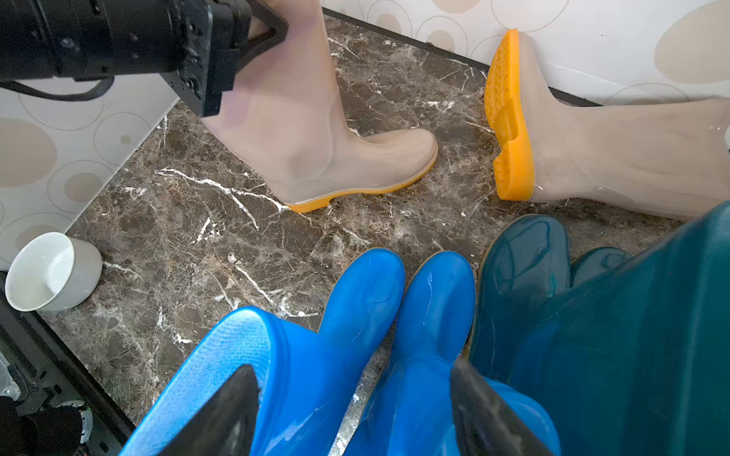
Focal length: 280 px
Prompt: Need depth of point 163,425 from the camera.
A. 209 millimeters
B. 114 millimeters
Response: B

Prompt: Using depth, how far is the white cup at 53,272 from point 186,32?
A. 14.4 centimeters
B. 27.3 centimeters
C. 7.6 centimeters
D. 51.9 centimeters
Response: D

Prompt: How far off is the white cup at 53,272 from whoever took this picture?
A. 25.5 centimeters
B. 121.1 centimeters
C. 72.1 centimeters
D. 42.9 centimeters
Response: D

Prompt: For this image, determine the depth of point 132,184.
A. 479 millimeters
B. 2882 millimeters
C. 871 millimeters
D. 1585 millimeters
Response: A

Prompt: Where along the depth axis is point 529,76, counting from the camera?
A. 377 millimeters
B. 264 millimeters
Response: A

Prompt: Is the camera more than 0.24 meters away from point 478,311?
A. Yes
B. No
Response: A

